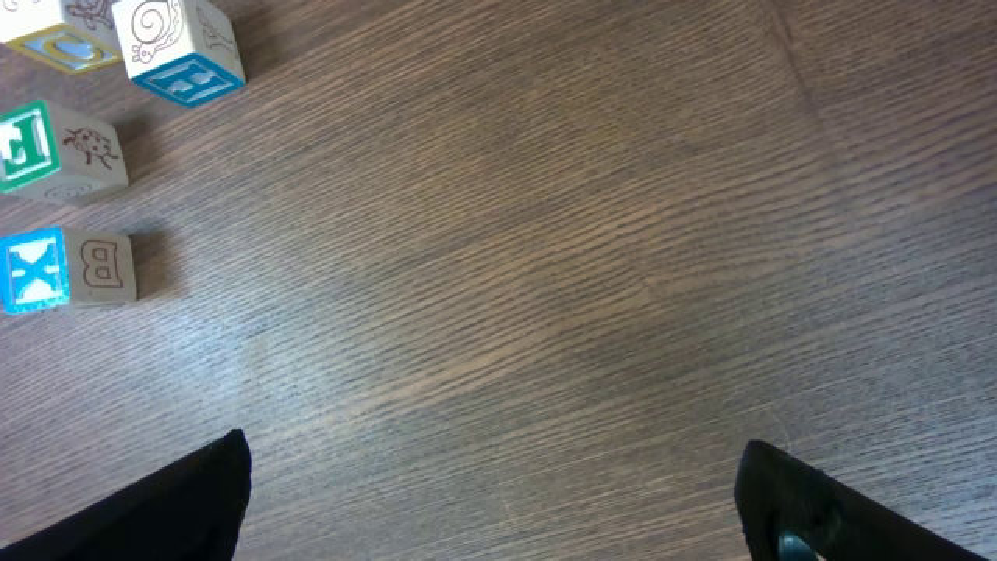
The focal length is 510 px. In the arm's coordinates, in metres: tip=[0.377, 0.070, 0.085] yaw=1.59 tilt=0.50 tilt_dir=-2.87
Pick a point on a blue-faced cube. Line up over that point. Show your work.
Blue-faced cube: at (175, 31)
Spot straight below the gripper: (528, 385)
Error right in the picture ≈ -0.129 m
Error up in the picture ≈ 0.130 m
Picture right, in the arm's axes = (cos(yaw), sin(yaw)) = (cos(1.59), sin(1.59)) = (-0.019, 1.000)
Picture up, in the arm's axes = (-sin(yaw), cos(yaw)) = (-1.000, -0.019)
Move = error right × picture right + error up × picture up = -0.129 × (-0.019, 1.000) + 0.130 × (-1.000, -0.019) = (-0.128, -0.131) m
Target = tip + move = (0.377, 0.070) + (-0.128, -0.131) = (0.249, -0.061) m
Distance to move = √((-0.128)² + (-0.131)²) = 0.183 m
Lined up to begin with (within 0.02 m)? 0.183 ≥ 0.02, so no
